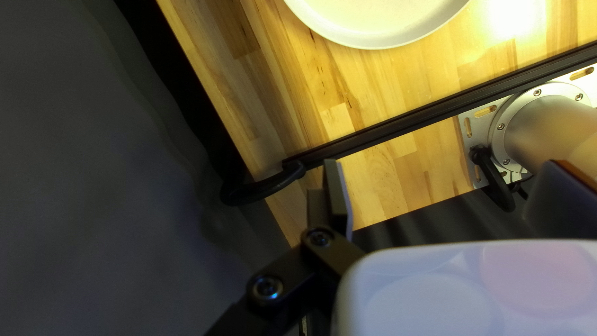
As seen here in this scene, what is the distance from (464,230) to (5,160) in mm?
562

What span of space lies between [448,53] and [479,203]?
22.8 cm

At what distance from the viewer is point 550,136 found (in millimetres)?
370

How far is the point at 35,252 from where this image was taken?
0.890 ft

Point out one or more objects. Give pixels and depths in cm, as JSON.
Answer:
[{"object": "curtain", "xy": [84, 187], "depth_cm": 33.2}, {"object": "pale plate", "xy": [379, 23], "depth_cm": 39.2}]

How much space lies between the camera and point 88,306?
292 mm

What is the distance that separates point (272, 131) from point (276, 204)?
0.372 feet

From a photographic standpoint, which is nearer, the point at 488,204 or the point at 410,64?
the point at 410,64

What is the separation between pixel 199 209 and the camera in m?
0.477

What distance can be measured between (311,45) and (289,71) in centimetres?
3.8

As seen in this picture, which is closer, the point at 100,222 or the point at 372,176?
the point at 100,222

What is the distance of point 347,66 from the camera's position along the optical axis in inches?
16.38

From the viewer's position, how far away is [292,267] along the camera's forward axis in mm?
99

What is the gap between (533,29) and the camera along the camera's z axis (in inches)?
15.94

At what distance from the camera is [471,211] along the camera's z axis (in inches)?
20.25

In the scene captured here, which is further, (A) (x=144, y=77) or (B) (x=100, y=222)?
(A) (x=144, y=77)

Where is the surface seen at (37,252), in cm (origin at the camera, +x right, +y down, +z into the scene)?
(-20.9, 6.8, 27.3)

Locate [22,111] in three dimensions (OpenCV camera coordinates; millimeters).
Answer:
(-246, -50, 305)
